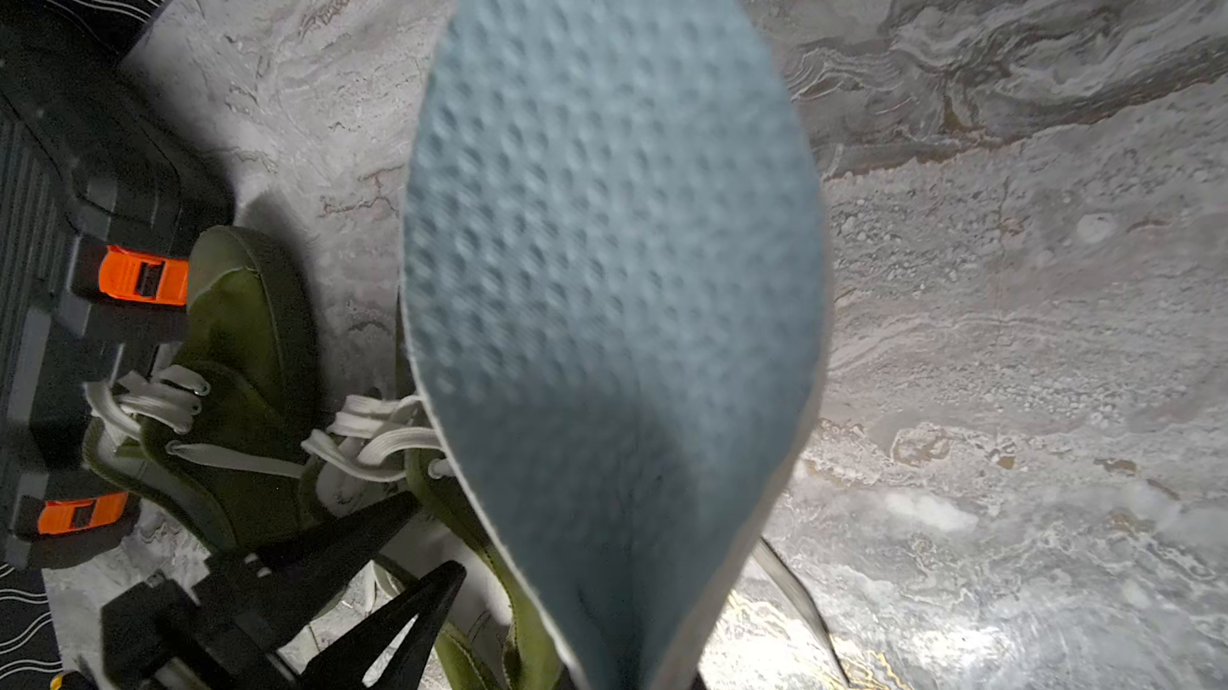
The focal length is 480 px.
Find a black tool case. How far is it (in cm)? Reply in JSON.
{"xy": [95, 198], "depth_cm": 30.6}
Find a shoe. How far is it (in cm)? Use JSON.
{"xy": [194, 437], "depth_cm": 28.6}
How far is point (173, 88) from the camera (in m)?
0.379
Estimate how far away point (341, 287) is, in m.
0.322
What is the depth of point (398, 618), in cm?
24.5
